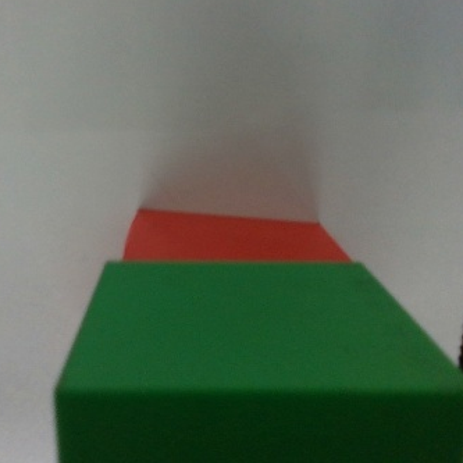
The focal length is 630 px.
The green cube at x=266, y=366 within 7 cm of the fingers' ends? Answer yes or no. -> yes
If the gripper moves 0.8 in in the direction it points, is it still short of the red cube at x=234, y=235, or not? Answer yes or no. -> yes
